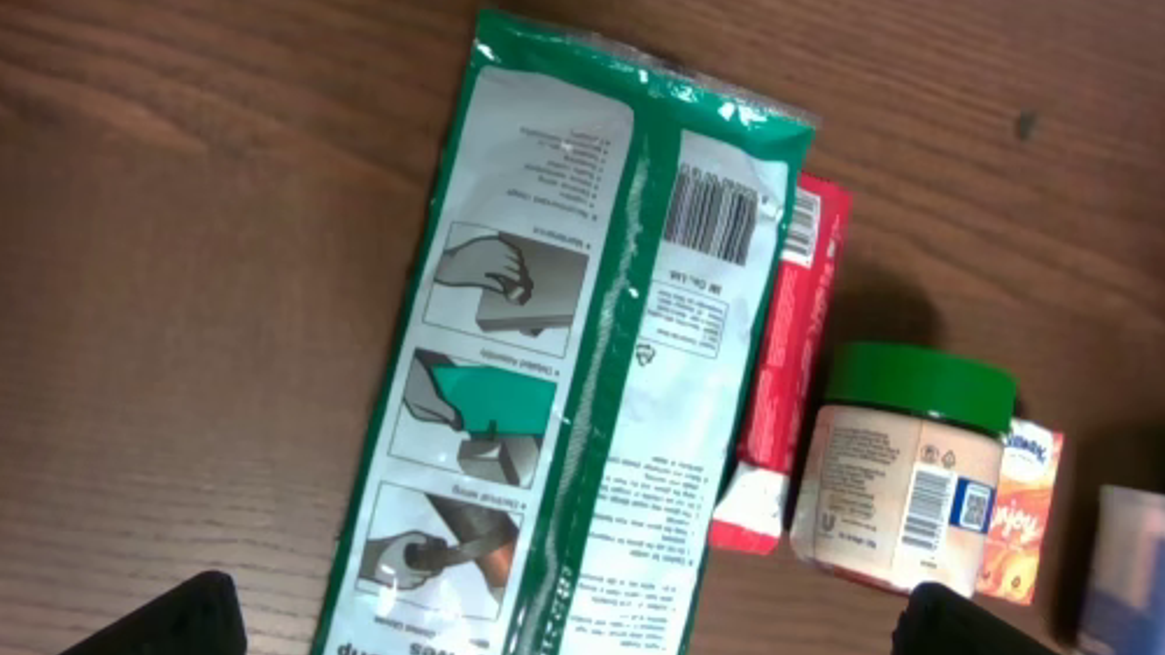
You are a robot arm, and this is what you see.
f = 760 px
The barcode @ (709, 213) is approximately 35 mm in width.
In this image, the depth of the barcode @ (709, 213) is roughly 289 mm.
